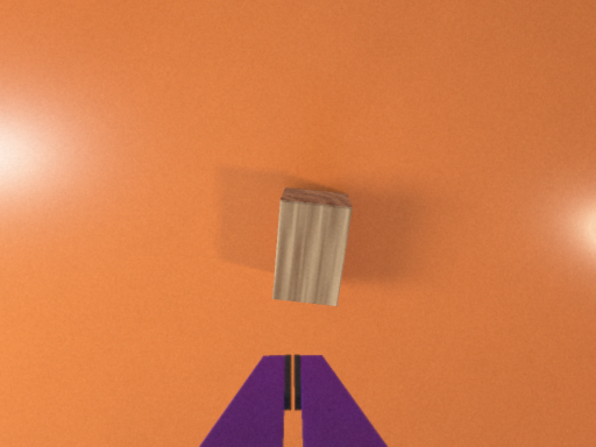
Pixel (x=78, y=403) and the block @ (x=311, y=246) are 27.9 centimeters apart.
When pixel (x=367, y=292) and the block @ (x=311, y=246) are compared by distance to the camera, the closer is the block @ (x=311, y=246).
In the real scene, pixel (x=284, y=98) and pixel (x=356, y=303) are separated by 15.6 centimeters, point to point.
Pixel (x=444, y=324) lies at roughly 25.2 centimeters from the camera.
